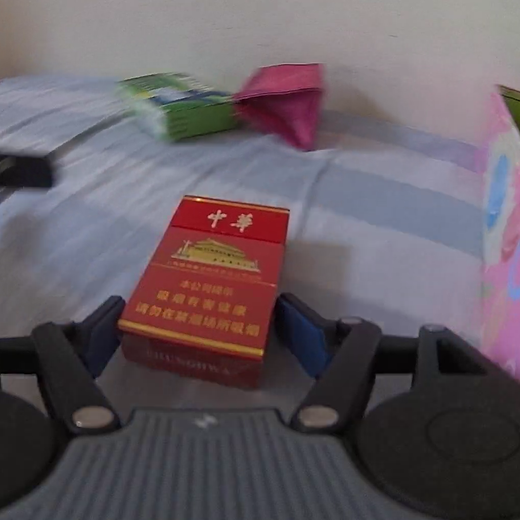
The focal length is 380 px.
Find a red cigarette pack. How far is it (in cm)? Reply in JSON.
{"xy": [213, 278], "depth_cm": 12.9}
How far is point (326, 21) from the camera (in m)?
0.32
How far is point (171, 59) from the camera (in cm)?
42.8
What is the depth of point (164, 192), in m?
0.24
